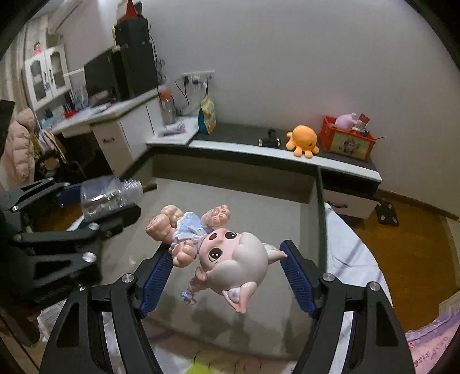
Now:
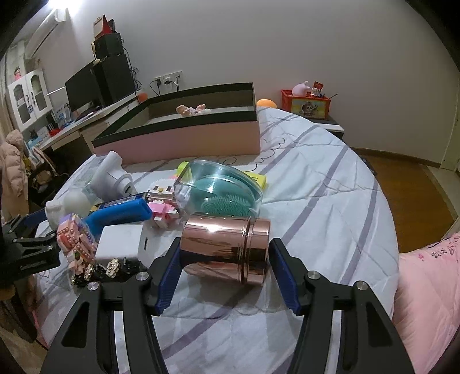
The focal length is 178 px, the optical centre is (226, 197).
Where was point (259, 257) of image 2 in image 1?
out of view
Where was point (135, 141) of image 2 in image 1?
hidden
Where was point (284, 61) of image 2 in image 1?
[333, 83]
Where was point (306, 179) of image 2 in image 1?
out of view
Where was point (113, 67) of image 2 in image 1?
[135, 57]
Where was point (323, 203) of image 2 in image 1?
out of view
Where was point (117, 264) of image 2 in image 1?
out of view
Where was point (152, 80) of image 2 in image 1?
[179, 76]
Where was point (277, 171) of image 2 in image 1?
out of view
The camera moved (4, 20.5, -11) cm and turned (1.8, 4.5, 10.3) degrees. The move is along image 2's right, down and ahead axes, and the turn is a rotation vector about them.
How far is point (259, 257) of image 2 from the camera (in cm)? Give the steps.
Match in image 1: out of view, so can't triangulate
Depth ≈ 9.2 cm
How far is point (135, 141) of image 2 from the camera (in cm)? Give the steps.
Match in image 1: hidden, so can't triangulate
Depth ≈ 22.5 cm
